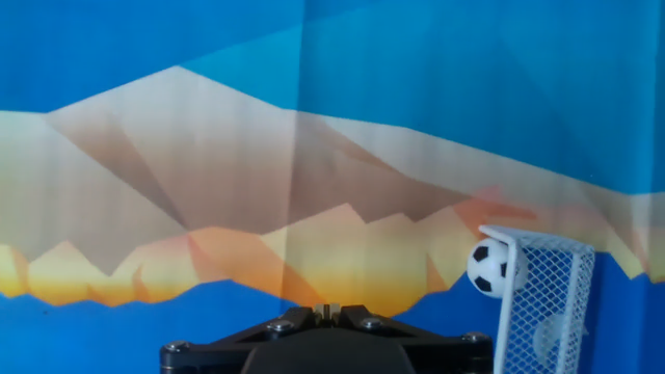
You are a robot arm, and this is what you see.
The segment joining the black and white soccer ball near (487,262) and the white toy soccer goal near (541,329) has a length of 6.8 cm.
